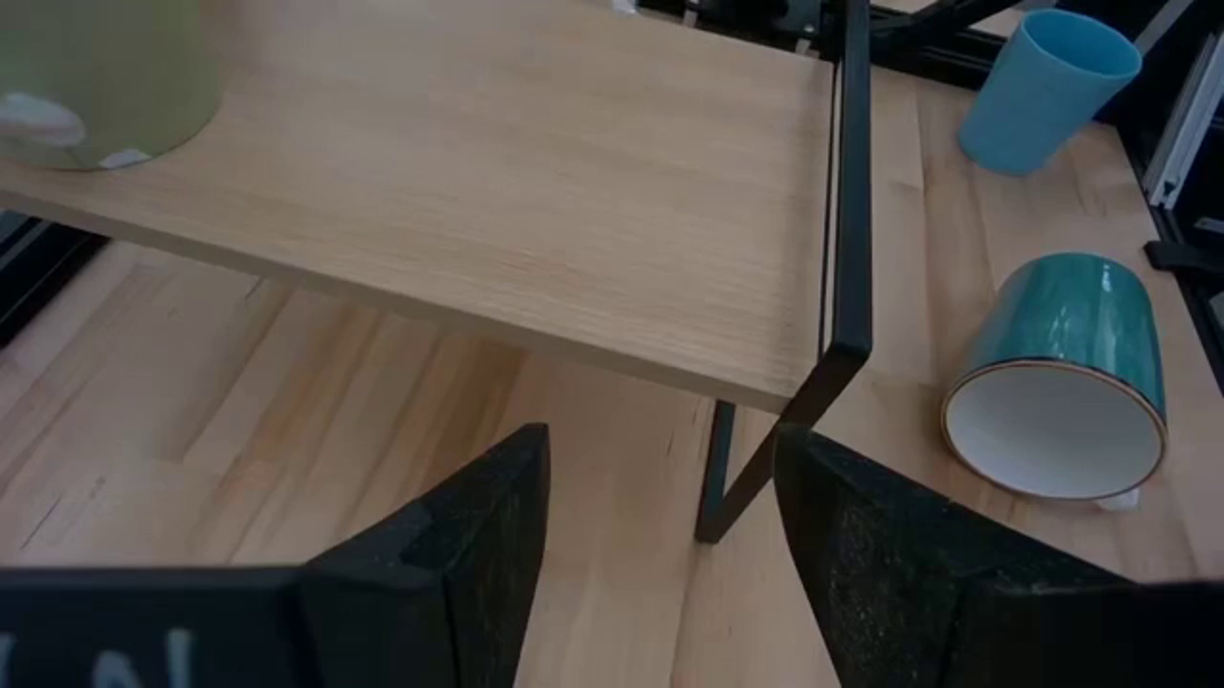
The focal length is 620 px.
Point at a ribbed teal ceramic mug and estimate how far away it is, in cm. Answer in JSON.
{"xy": [1056, 394], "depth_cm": 30.4}
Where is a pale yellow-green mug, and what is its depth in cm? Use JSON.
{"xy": [108, 67], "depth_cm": 18.6}
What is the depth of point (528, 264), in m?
0.21
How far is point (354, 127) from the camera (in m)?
0.24
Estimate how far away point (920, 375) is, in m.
0.39
